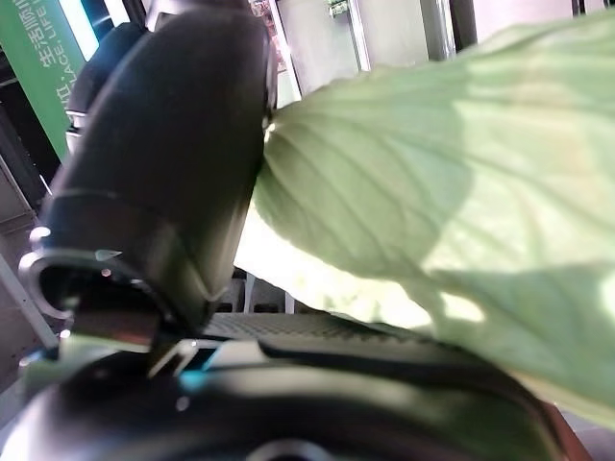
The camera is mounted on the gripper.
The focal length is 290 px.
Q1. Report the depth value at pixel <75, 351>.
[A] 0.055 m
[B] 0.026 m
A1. [A] 0.055 m

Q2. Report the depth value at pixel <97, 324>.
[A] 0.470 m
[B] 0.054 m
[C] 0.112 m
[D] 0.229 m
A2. [B] 0.054 m

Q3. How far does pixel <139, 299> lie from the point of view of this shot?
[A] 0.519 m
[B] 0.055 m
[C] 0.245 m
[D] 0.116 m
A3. [B] 0.055 m

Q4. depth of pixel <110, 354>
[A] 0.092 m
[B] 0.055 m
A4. [B] 0.055 m

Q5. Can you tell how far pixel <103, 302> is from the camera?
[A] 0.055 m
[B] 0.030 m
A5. [A] 0.055 m

